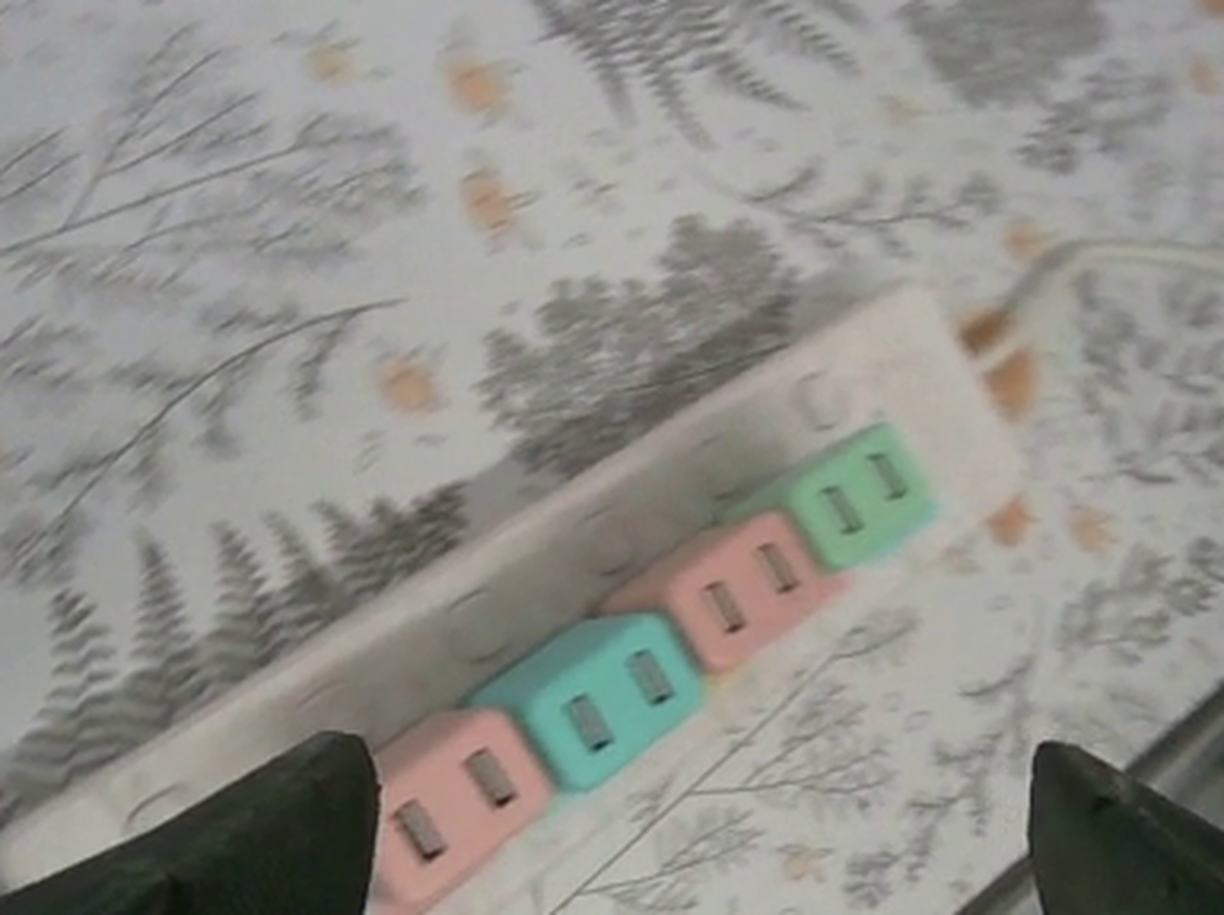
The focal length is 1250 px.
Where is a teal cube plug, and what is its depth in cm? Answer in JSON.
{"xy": [612, 684], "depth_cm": 26.7}
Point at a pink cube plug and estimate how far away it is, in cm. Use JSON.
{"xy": [739, 586], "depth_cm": 28.6}
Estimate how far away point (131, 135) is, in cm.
31.1
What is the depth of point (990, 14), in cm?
46.8
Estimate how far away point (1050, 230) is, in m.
0.465
